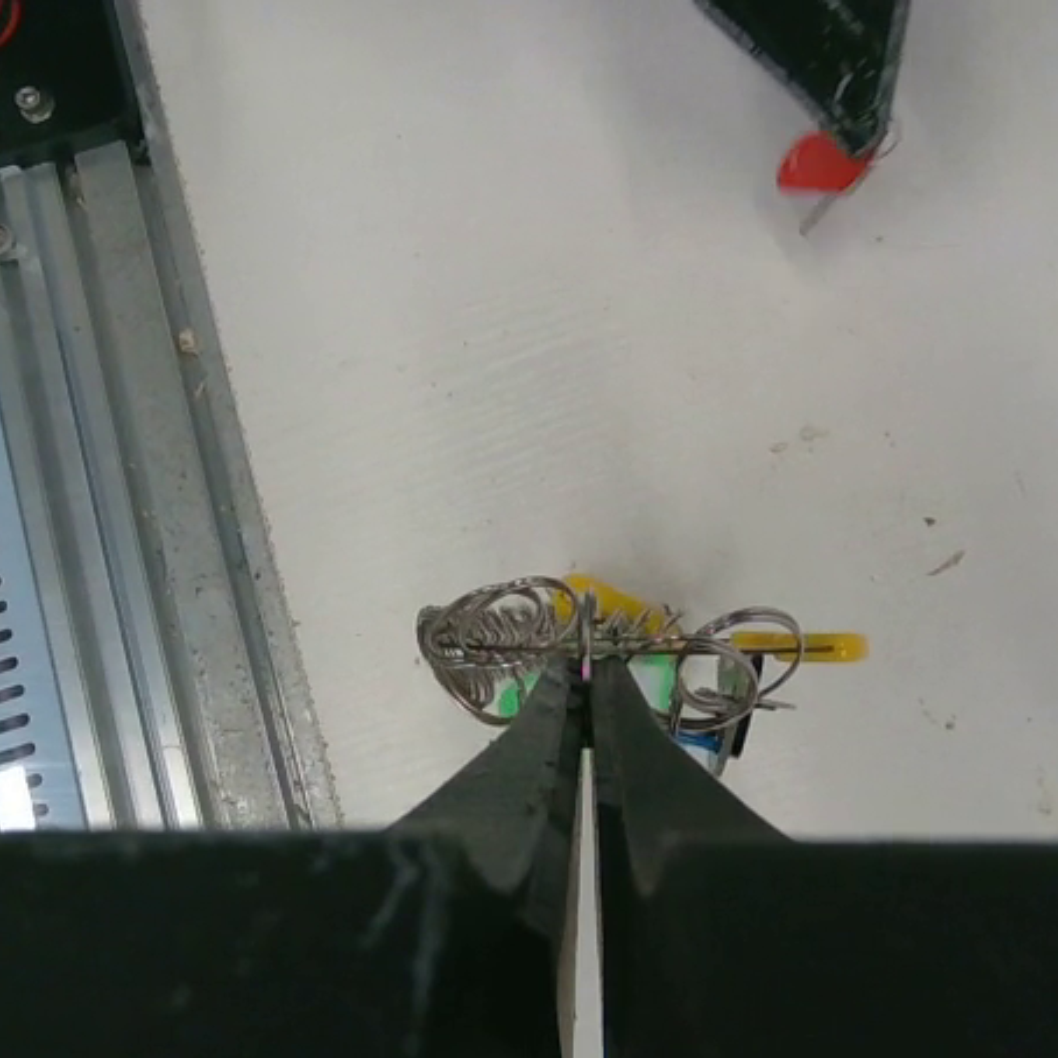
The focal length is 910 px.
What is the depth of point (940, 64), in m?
0.35
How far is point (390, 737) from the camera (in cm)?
32.1
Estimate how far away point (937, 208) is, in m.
0.34
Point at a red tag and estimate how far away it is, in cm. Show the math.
Position in the image: (819, 168)
Opposite edges: (788, 152), (851, 187)
Size in the image = sqrt((851 - 788)**2 + (187 - 152)**2) = 72 px
Real size ~ 2.6 cm
Distance = focal length * real size / size in the image = 910 * 2.6 / 72 = 32.9 cm
